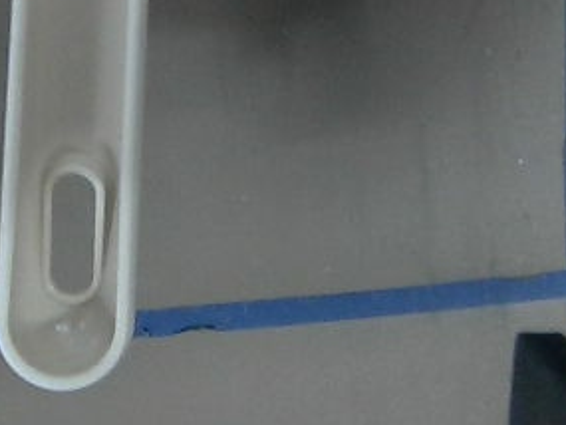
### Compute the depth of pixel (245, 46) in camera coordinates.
around 11.1 in

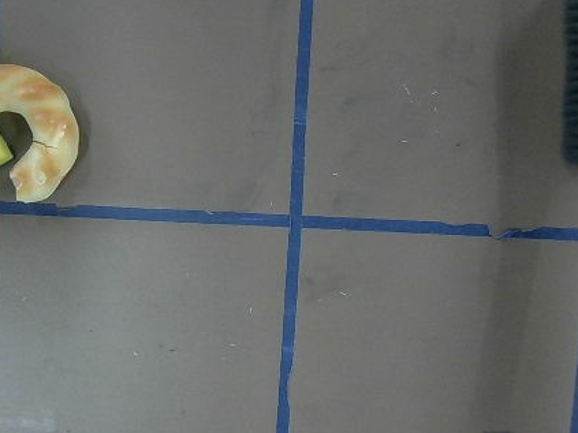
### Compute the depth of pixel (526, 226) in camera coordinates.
around 20.3 in

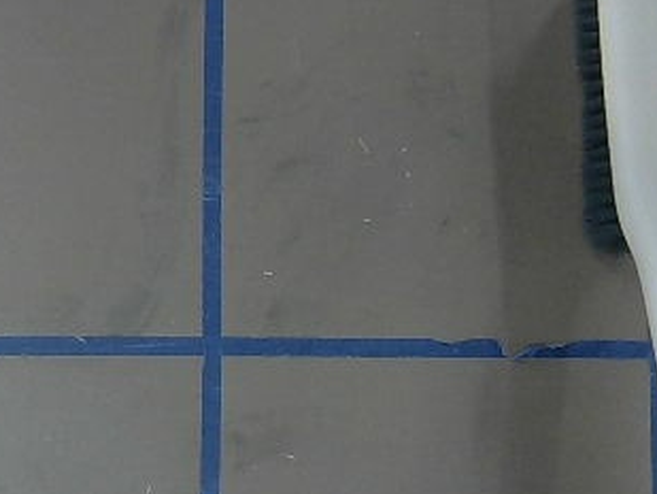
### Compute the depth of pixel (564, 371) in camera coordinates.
around 21.3 in

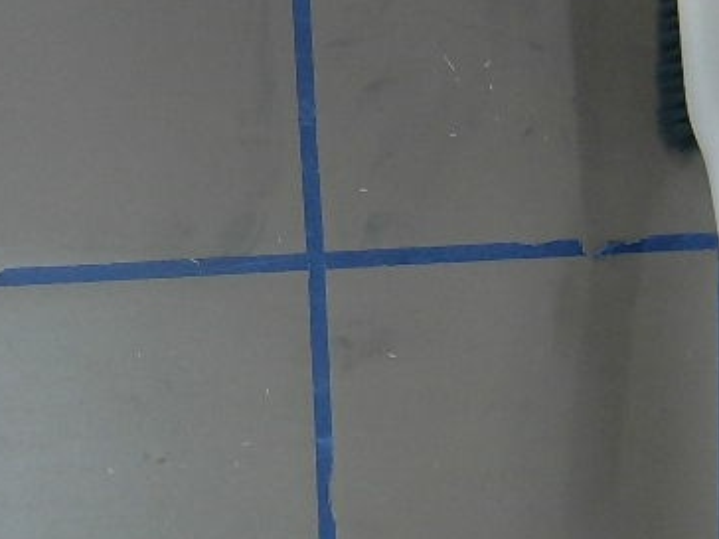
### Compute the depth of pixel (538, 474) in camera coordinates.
around 21.0 in

